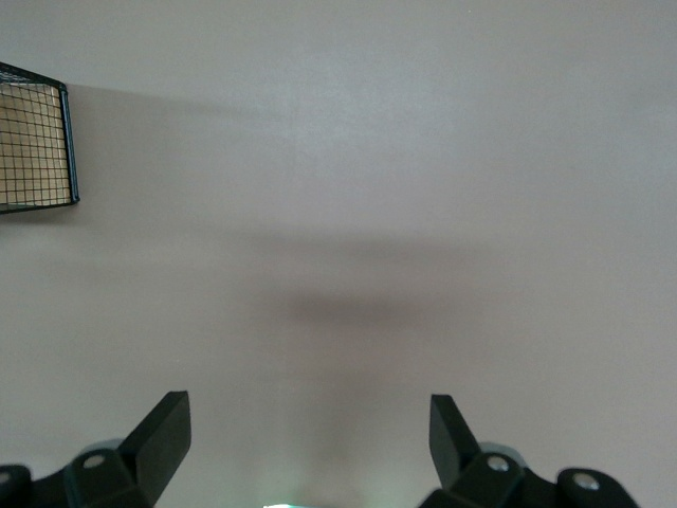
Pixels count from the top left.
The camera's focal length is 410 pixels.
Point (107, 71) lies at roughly 52.3 cm from the camera.
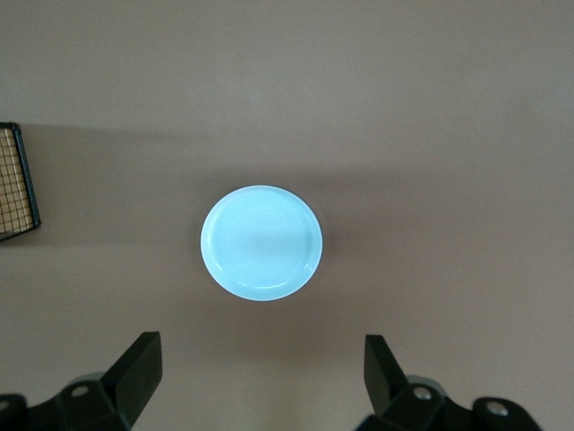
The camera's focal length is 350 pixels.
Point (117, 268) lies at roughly 55.3 cm from the camera.
